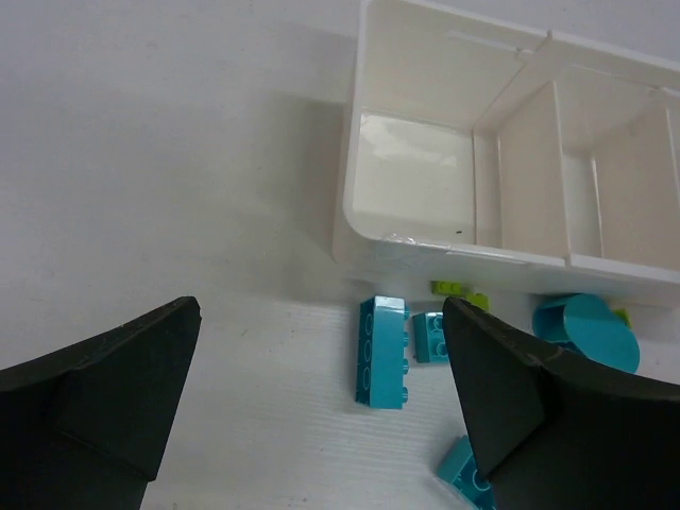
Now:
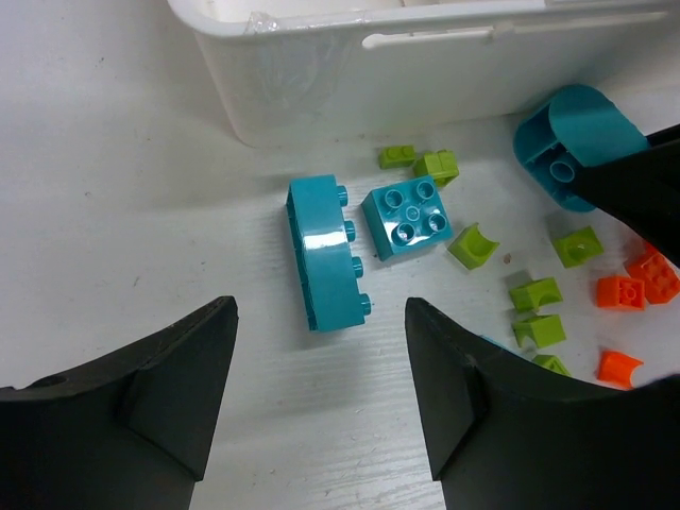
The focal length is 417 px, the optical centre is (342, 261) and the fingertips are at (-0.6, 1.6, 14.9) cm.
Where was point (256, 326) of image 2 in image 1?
[318, 387]
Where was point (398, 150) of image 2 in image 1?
[449, 286]
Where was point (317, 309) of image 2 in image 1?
[371, 390]
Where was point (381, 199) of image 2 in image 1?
[431, 321]
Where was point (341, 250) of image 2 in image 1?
[397, 350]
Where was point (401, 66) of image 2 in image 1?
[465, 260]
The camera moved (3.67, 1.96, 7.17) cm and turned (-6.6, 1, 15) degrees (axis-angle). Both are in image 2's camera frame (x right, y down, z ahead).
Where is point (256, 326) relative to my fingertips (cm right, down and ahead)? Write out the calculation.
Match in image 1: (318, 387)
Lens distortion: small
Corrected for the turn = (318, 387) rotated by (6.6, -1, -15) degrees = (338, 339)
Disparity in x = 338 - 256 = 82 px
Pixels from centre = 338 - 342 = -4 px
Depth = (focal length * move right - pixels from centre * move ahead) / disparity = (417 * 3.67 - (-4) * 7.17) / 82 = (1530.39 - (-28.68)) / 82 = 1559.07 / 82 = 19.0 cm
Right of the camera = (x - centre x) * depth / focal length = (256 - 342) * 19.0 / 417 = -3.9 cm
Down from the camera = (y - centre y) * depth / focal length = (326 - 261) * 19.0 / 417 = 3.0 cm
Offset = (right, down, depth) - fingertips = (-3.9, 3.0, 19.0) - (-0.6, 1.6, 14.9) = (-3.3, 1.4, 4.1) cm
Would closing now pinch that exact spot? no
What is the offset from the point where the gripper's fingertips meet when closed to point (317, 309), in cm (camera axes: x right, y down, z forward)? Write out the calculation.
Match in image 1: (371, 390)
Lens distortion: small
Corrected for the turn = (371, 390) rotated by (6.6, -1, -15) degrees = (388, 329)
Disparity in x = 388 - 317 = 71 px
Pixels from centre = 388 - 342 = 46 px
Depth = (focal length * move right - pixels from centre * move ahead) / disparity = (417 * 3.67 - 46 * 7.17) / 71 = (1530.39 - 329.82) / 71 = 1200.57 / 71 = 16.9 cm
Right of the camera = (x - centre x) * depth / focal length = (317 - 342) * 16.9 / 417 = -1.0 cm
Down from the camera = (y - centre y) * depth / focal length = (309 - 261) * 16.9 / 417 = 1.9 cm
Offset = (right, down, depth) - fingertips = (-1.0, 1.9, 16.9) - (-0.6, 1.6, 14.9) = (-0.4, 0.3, 2.0) cm
Would closing now pinch that exact spot? maybe
